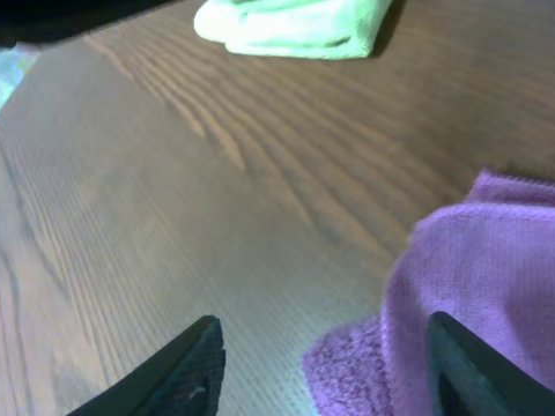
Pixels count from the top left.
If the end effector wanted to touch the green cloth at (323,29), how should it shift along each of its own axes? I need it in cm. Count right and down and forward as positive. (0.2, -7.5, 19.7)
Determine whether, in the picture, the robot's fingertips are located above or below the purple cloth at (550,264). below
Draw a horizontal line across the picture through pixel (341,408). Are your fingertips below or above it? above
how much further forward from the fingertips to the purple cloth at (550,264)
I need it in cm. 2.4
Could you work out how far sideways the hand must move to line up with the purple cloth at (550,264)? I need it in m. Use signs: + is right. 0.070
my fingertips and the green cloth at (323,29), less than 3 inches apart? no
